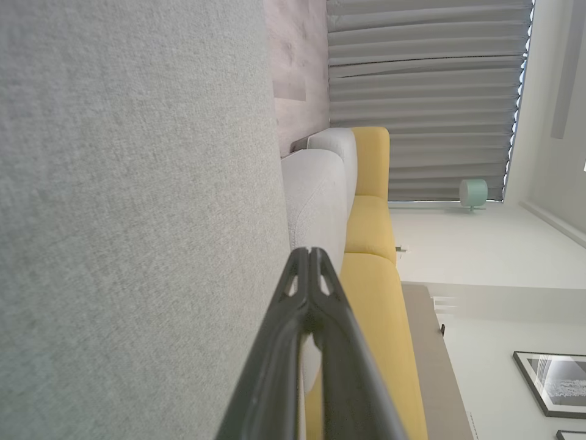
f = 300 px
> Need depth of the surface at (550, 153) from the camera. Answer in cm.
292.0 centimeters
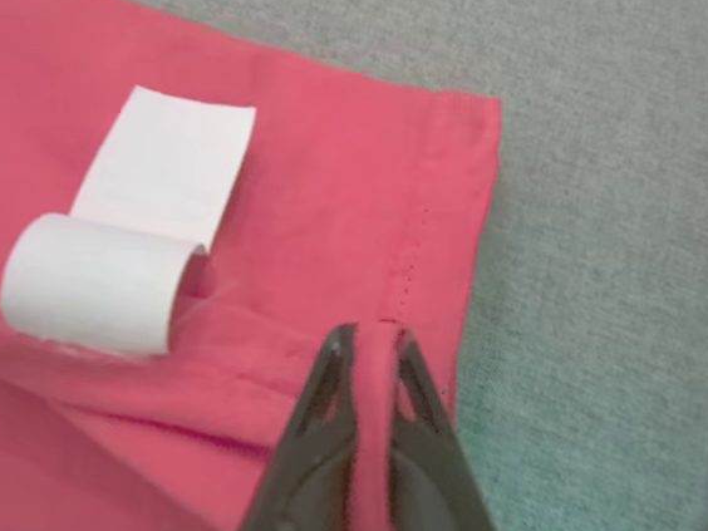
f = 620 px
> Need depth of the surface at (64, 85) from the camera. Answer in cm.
14.7 centimeters
